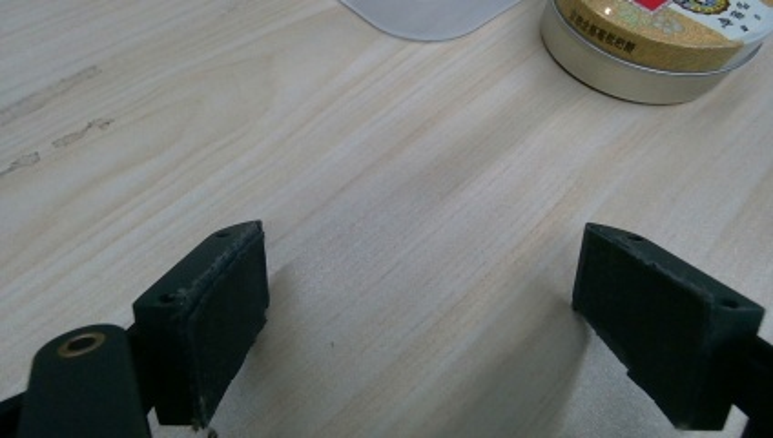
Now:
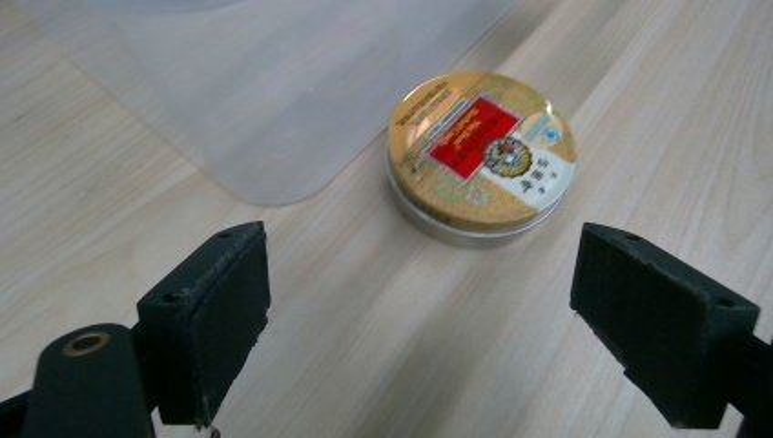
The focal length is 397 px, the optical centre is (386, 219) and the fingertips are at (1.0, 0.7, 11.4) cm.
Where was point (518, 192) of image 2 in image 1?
[716, 27]
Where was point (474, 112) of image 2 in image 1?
out of view
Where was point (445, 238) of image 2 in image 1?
[609, 89]
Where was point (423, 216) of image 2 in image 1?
[596, 48]
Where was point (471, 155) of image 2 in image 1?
out of view
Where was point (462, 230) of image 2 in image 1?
[641, 66]
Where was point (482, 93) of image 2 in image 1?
out of view
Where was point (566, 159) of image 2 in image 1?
[767, 4]
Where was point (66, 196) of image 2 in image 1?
[208, 10]
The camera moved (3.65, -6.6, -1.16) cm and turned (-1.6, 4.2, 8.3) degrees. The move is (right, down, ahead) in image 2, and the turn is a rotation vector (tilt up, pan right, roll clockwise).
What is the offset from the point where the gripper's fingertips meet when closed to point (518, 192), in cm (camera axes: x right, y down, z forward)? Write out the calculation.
Same point in image 1: (716, 27)
Lens distortion: small
Corrected for the turn = (716, 27) rotated by (1.6, -4.2, -8.3) degrees = (644, -18)
Shift in y = -18 − 192 = -210 px
Pixels from centre = -18 − 219 = -237 px
Depth = (focal length × move down − pixels from centre × move ahead) ÷ shift = (397 × (-6.6) − (-237) × (-1.16)) ÷ (-210) = (-2620.2 − 274.92) ÷ (-210) = -2895.12 ÷ (-210) = 13.8 cm
Right of the camera = (x − centre x) × depth ÷ focal length = (518 − 386) × 13.8 ÷ 397 = 4.6 cm
Down from the camera = (y − centre y) × depth ÷ focal length = (192 − 219) × 13.8 ÷ 397 = -0.9 cm
From the fingertips = (right, down, depth) − fingertips = (4.6, -0.9, 13.8) − (1.0, 0.7, 11.4) = (3.6, -1.6, 2.4) cm
Would the fingertips close on that exact spot? no
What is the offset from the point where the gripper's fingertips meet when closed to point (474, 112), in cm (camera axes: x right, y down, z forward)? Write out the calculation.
Same point in image 1: out of view, so can't triangulate
Estimated depth ≈ 15.2 cm
Right of the camera = (x − centre x) × depth ÷ focal length = (474 − 386) × 15.2 ÷ 397 = 3.4 cm
Down from the camera = (y − centre y) × depth ÷ focal length = (112 − 219) × 15.2 ÷ 397 = -4.1 cm
From the fingertips = (right, down, depth) − fingertips = (3.4, -4.1, 15.2) − (1.0, 0.7, 11.4) = (2.4, -4.8, 3.8) cm
Would the fingertips close on that exact spot? no
